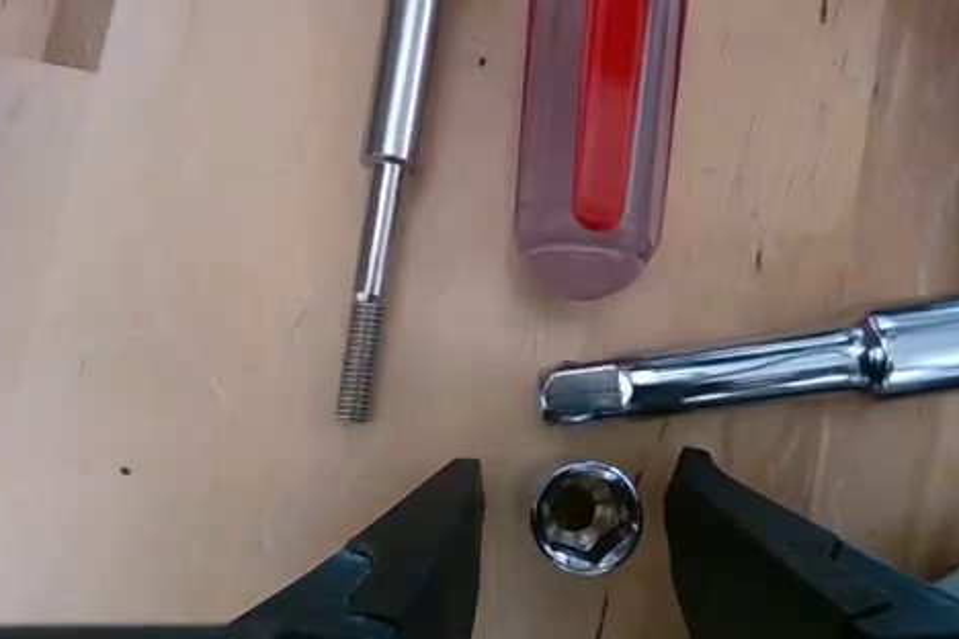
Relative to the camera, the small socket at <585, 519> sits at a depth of 9.9 centimetres.
